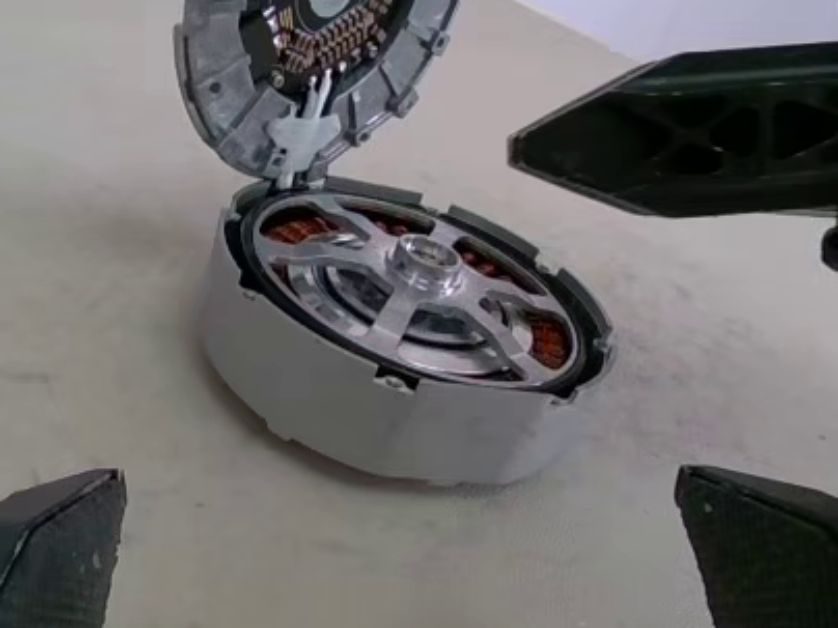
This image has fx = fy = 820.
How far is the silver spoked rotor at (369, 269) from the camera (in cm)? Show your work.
Physical size ≈ 7.8 cm
Opposite edges: (256, 217), (578, 366)
Apparent size = √((578 - 256)² + (366 - 217)²) = 355 px
Depth = focal length × physical size / apparent size = 820 × 7.8 / 355 = 18.0 cm
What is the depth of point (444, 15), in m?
0.20
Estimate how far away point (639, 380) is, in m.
0.23
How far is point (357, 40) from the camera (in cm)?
18.9
